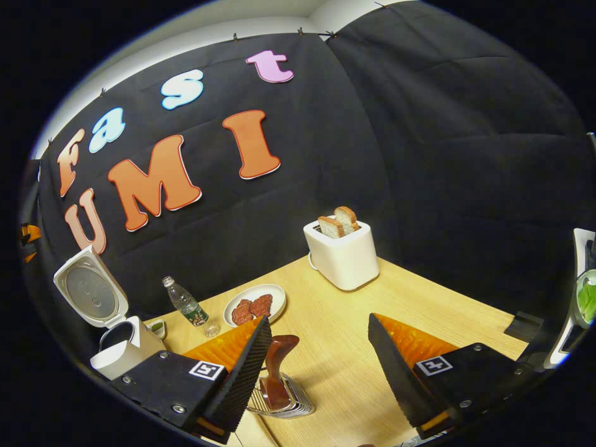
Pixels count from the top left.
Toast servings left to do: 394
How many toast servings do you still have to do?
I still have 394 toast servings to do.
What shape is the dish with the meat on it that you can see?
The dish with the meat on it is round.
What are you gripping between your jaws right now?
Nothing, the jaws are open.
So how far is the spot @ (275, 370) from the plate @ (277, 299) (m)? Digits only.
0.344
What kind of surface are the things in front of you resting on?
They are resting on a light wooden tabletop.
